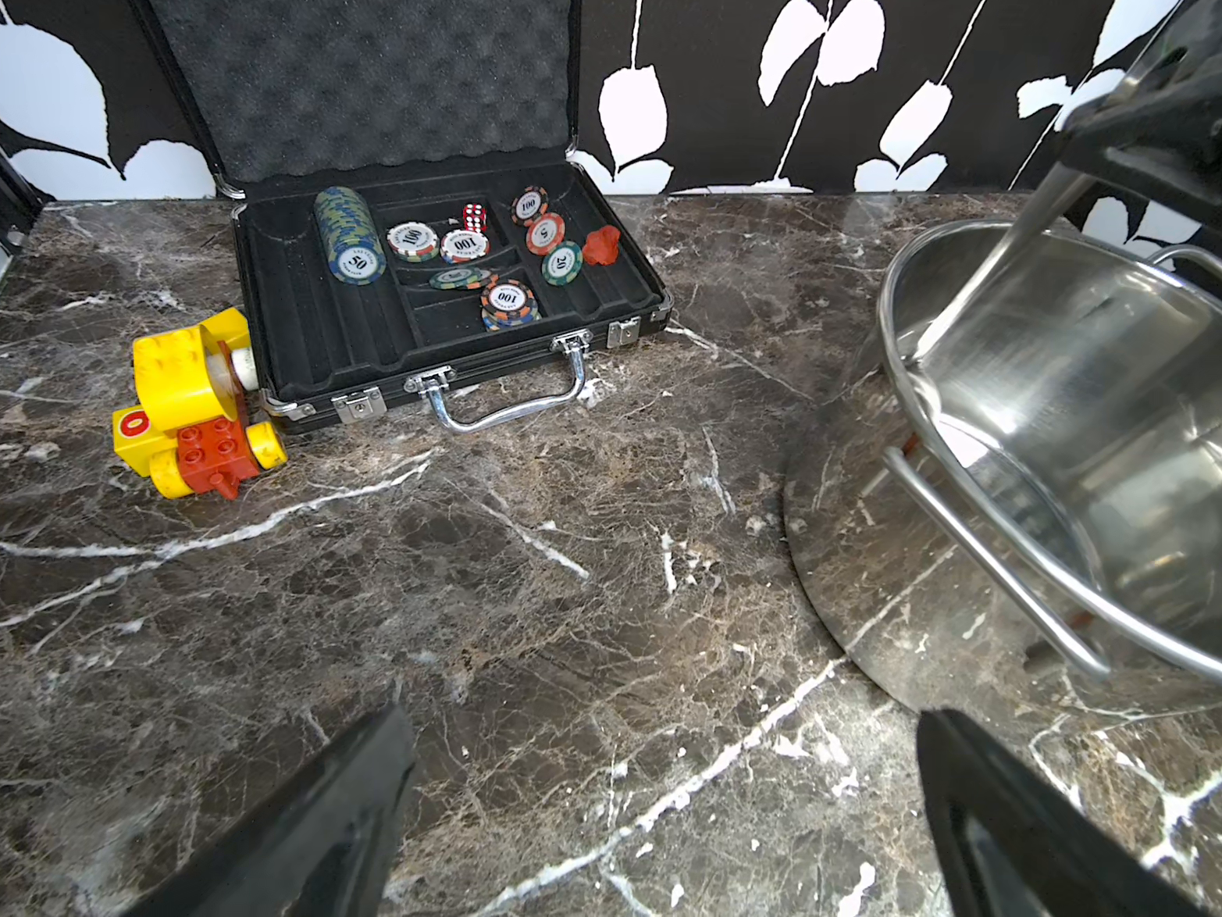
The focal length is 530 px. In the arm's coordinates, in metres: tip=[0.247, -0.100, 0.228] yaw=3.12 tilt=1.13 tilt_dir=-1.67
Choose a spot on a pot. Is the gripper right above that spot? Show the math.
Pot: pixel (856, 547)
Going straight down, the gripper lands at: (588, 817)
Error right in the image ≈ 0.126 m
Error up in the image ≈ 0.106 m
Image right, in the arm's axes = (cos(yaw), sin(yaw)) = (cos(3.12), sin(3.12)) = (-1.000, 0.022)
Image up, in the arm's axes = (-sin(yaw), cos(yaw)) = (-0.022, -1.000)
Move = error right × image right + error up × image up = 0.126 × (-1.000, 0.022) + 0.106 × (-0.022, -1.000) = (-0.128, -0.103) m
Target = tip + move = (0.247, -0.100) + (-0.128, -0.103) = (0.119, -0.203) m
Length of the move = √((-0.128)² + (-0.103)²) = 0.164 m
Lined up (within 0.02 m)? 0.164 ≥ 0.02, so no
